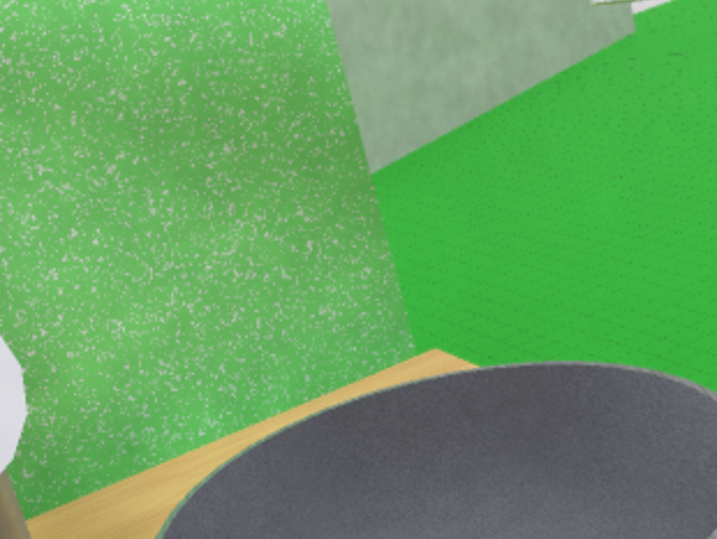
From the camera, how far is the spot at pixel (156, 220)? 86.0 cm.
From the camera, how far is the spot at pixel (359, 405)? 53.7 cm.
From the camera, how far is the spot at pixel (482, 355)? 259.2 cm.
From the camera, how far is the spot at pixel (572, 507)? 54.0 cm.
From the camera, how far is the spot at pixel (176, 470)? 80.8 cm.
